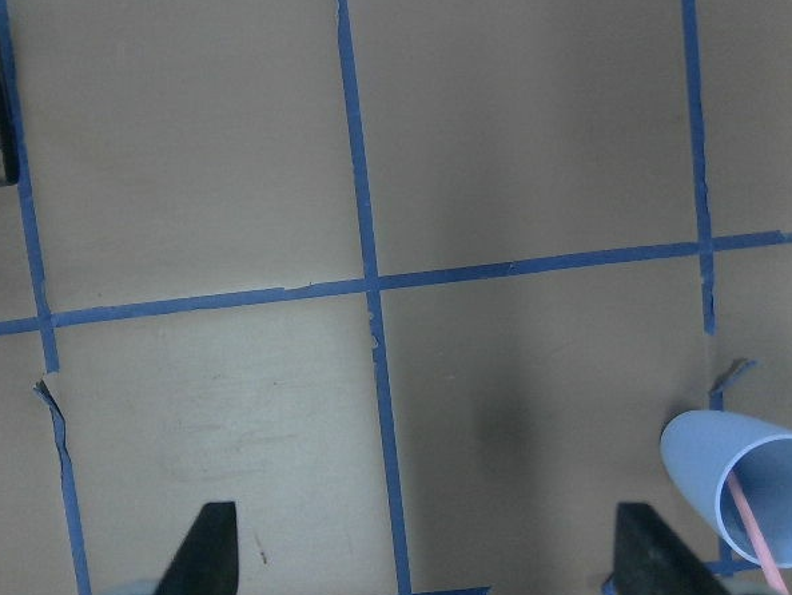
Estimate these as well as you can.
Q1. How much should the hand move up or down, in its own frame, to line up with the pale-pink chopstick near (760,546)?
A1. The gripper should go 11.0 centimeters down.

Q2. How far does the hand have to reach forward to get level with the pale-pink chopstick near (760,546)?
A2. About 18.8 centimeters.

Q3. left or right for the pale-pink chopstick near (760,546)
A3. Right, I think.

